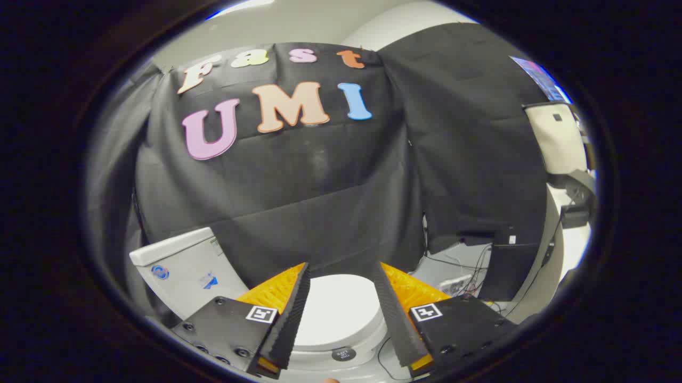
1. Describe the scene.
A two-fingered gripper with black and yellow-orange fingers reaches toward a white rounded object. Behind it, black fabric covers the walls, with colorful letters attached near the top. Cables and other equipment are visible on the right.
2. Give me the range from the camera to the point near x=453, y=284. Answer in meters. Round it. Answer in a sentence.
Looking through the camera, the point near x=453, y=284 is about 0.58 m away.
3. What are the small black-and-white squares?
Square printed fiducial markers
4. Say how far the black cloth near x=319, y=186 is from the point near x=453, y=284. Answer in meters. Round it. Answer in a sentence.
The actual distance between the black cloth near x=319, y=186 and the point near x=453, y=284 is close to 0.82 m.
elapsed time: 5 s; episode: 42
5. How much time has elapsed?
5 seconds have elapsed.
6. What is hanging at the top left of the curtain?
Colorful cut-out letters are hanging there.
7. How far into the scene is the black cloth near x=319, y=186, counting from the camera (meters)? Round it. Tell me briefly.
The depth of the black cloth near x=319, y=186 is 0.80 m.
